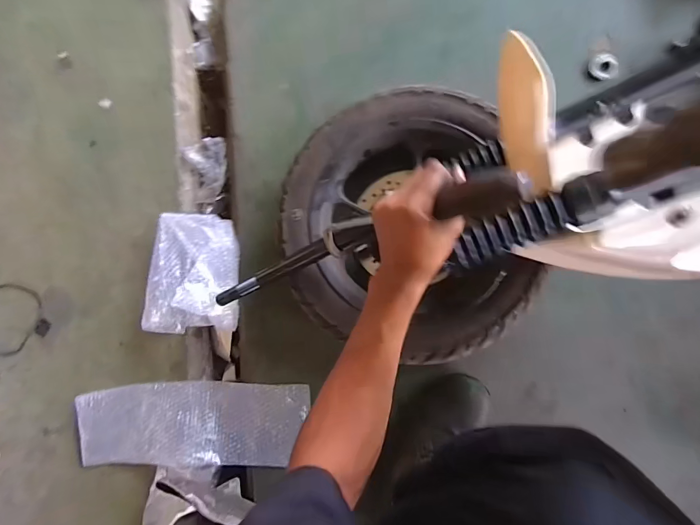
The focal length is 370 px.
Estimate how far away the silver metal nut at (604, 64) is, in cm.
63.4
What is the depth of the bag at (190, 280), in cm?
70.2
